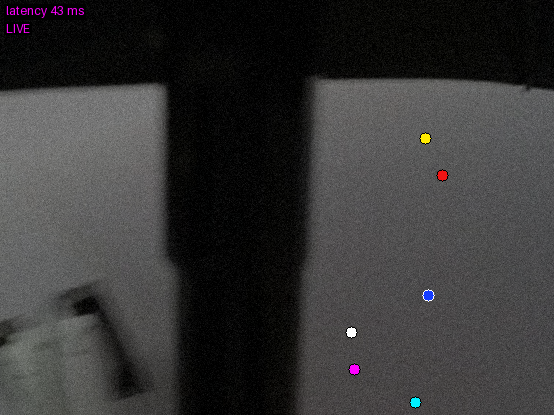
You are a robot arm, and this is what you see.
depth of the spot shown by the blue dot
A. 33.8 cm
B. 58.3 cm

B

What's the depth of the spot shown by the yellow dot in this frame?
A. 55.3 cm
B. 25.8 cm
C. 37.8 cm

A

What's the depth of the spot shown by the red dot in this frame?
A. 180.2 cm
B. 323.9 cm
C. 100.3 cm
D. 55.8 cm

D

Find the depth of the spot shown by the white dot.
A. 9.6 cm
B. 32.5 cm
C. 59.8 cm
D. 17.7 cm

C

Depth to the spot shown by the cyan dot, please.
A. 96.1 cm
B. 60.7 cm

B

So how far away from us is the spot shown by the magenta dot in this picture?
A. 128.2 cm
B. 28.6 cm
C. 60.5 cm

C

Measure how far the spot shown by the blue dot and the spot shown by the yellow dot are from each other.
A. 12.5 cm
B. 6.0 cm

A

